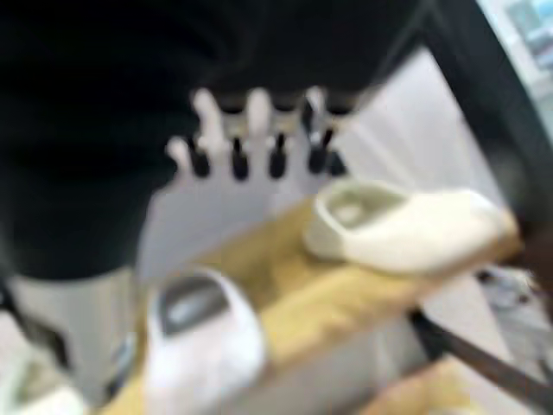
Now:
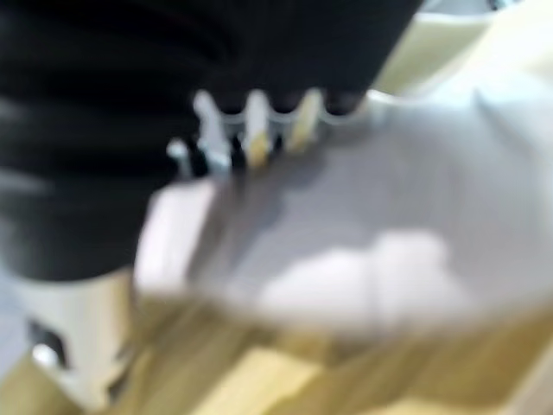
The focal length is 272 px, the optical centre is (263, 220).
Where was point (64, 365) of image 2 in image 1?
on the gripper
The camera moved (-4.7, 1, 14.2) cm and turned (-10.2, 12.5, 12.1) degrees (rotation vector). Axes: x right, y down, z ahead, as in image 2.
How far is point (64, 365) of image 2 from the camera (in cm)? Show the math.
Match in image 1: it moves with the camera, so can't triangulate
Depth: about 8.2 cm
